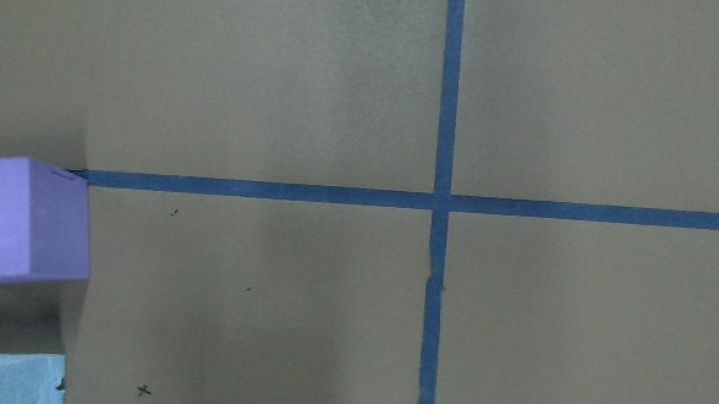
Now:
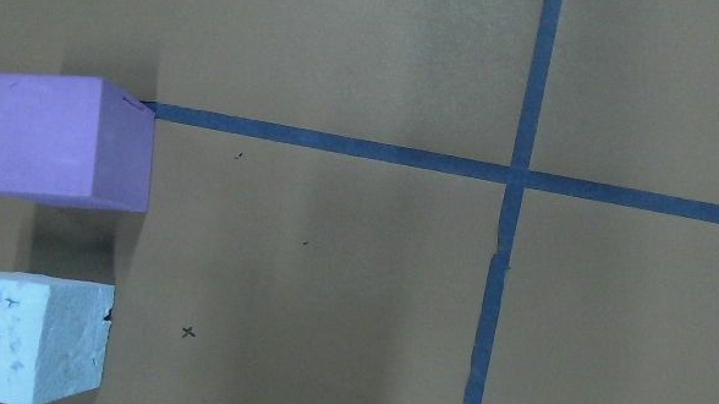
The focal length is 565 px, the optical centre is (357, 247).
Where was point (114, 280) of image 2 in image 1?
[63, 349]
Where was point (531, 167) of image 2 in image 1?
[452, 191]
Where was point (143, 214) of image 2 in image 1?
[86, 281]
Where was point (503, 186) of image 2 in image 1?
[429, 212]
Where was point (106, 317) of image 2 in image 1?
[59, 387]
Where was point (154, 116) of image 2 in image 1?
[87, 184]
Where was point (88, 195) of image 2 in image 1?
[26, 272]
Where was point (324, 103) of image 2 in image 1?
[252, 153]
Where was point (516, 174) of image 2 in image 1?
[440, 199]
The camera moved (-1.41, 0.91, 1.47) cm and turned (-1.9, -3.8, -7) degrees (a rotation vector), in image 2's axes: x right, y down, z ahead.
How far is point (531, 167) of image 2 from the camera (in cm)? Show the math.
Same point in image 1: (452, 191)
Lens distortion: small
Corrected for the turn = (452, 191) rotated by (1.9, 3.8, 7) degrees = (499, 186)
Disparity in x = 499 - 531 = -32 px
Pixels from centre = 499 - 357 = 142 px
Depth = (focal length * move right - pixels from centre * move ahead) / disparity = (565 * (-1.41) - 142 * 1.47) / (-32) = (-796.65 - 208.74) / (-32) = -1005.39 / (-32) = 31.4 cm
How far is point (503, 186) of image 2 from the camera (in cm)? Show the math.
Same point in image 1: (429, 212)
Lens distortion: small
Corrected for the turn = (429, 212) rotated by (1.9, 3.8, 7) degrees = (473, 204)
Disparity in x = 473 - 503 = -30 px
Pixels from centre = 473 - 357 = 116 px
Depth = (focal length * move right - pixels from centre * move ahead) / disparity = (565 * (-1.41) - 116 * 1.47) / (-30) = (-796.65 - 170.52) / (-30) = -967.17 / (-30) = 32.2 cm
